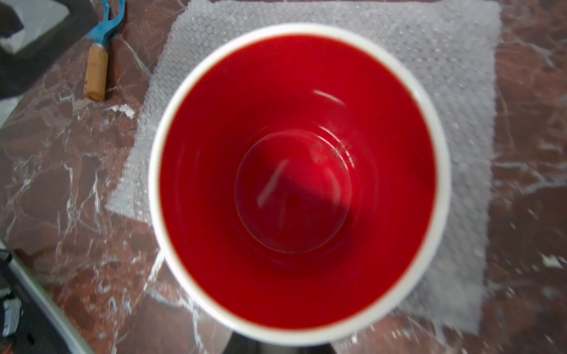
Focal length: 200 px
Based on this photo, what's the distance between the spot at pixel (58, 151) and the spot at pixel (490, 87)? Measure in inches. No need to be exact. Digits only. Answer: 22
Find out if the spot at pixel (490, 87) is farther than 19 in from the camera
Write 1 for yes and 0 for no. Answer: 0
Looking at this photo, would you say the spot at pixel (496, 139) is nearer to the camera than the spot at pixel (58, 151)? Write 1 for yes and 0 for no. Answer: 1
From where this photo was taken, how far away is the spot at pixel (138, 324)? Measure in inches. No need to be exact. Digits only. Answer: 9
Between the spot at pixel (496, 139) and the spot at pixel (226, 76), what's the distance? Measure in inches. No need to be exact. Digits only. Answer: 10
